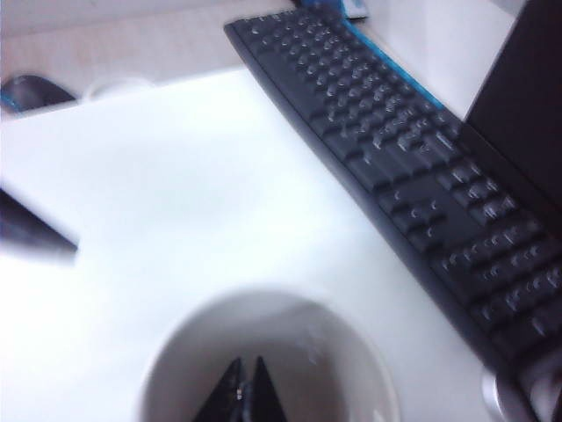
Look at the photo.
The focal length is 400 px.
What's the z-distance of point (207,27) from the camera? Reply in plain English.
The estimated depth of point (207,27) from the camera is 588 mm.
From the camera, how far is point (96,362)? Reply in plain English.
The z-distance from the camera to point (96,362) is 248 mm.
camera-to-point (359,107) minus camera-to-point (513,283)? Reply in plain English.
The front-to-back separation from point (513,283) back to point (359,107) is 109 mm.
For this image, determine the depth of point (397,149). Reply in plain English.
Point (397,149) is at a depth of 342 mm.
Point (359,107) is how far from point (349,90)? Reply in plain English.
Point (359,107) lies at a distance from point (349,90) of about 28 mm.
